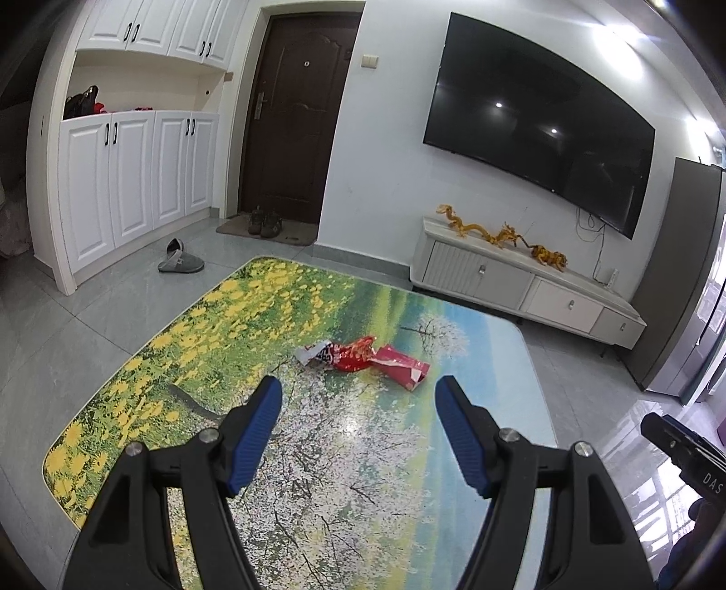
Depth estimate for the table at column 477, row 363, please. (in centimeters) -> 40.5 cm
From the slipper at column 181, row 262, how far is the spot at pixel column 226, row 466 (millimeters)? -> 1564 mm
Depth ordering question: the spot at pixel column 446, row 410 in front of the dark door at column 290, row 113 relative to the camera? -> yes
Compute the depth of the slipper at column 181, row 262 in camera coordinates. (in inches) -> 50.5 in
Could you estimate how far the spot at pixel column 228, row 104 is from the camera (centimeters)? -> 163.1 cm
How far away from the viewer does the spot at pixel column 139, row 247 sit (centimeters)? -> 141.6 cm
